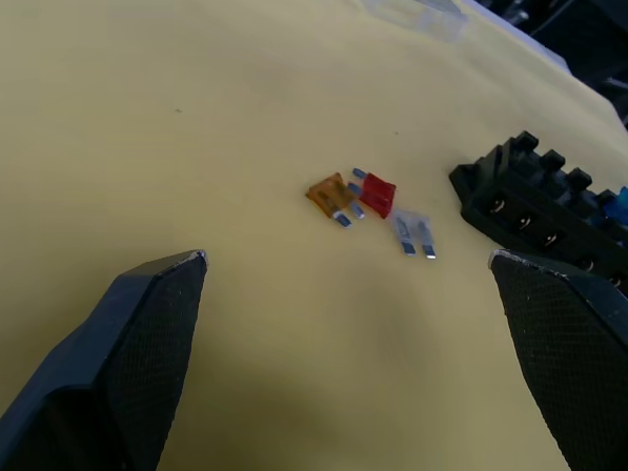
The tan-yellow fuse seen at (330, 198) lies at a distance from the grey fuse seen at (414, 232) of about 3.9 cm.
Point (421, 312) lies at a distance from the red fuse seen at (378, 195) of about 5.0 cm.
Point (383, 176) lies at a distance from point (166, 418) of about 13.5 cm.
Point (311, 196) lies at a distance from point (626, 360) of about 10.5 cm.
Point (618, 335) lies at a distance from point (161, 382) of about 7.7 cm.
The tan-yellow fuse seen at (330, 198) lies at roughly 15.1 cm from the camera.
